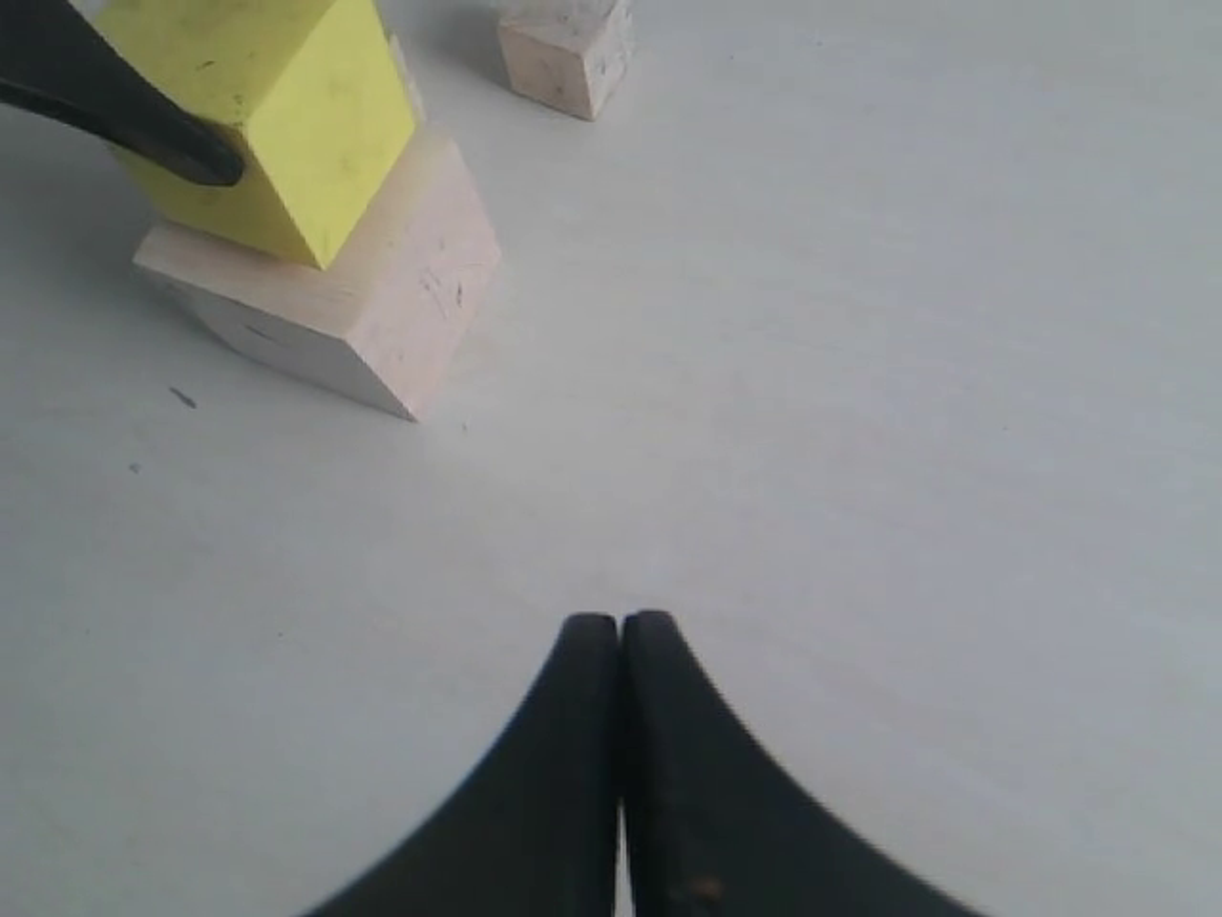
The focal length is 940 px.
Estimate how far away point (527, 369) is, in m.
0.37
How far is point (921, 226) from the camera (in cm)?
37.1
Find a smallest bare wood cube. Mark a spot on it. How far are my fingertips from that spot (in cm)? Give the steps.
Where the fingertips would meet: at (620, 688), depth ≈ 12.0 cm
Smallest bare wood cube: at (566, 48), depth ≈ 36.7 cm
Ahead = object depth - fingertip depth = 36.7 - 12.0 = 24.7 cm
Right of the fingertips ≈ -1.8 cm
Down from the fingertips ≈ -17.9 cm
Total distance = √(ahead² + right² + down²) = √(24.7² + (-1.8)² + (-17.9)²) = 30.6 cm
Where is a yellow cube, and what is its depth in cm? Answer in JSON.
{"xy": [294, 77], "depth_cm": 24.4}
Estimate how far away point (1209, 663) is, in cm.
30.7
